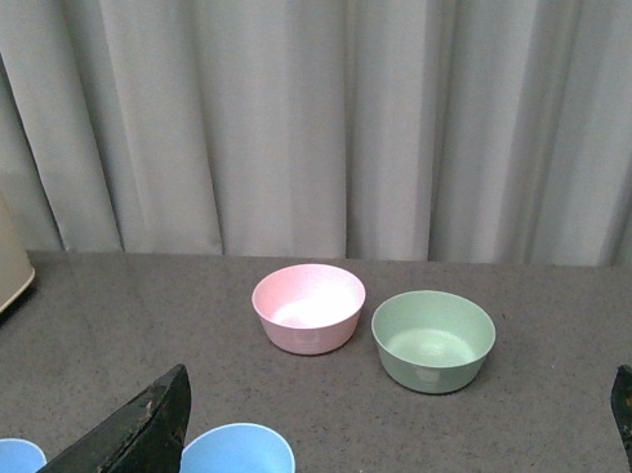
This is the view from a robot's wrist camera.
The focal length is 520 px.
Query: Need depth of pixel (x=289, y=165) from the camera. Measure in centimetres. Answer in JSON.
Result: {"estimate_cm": 64.2}
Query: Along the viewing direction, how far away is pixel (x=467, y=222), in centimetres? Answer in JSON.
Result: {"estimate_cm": 68.9}
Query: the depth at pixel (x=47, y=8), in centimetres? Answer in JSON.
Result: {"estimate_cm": 58.1}
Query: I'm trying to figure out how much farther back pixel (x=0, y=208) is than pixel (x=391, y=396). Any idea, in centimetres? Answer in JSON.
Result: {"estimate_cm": 13.2}
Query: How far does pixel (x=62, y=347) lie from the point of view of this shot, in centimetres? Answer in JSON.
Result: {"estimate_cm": 55.7}
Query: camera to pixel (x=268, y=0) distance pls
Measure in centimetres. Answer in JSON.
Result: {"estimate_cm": 55.5}
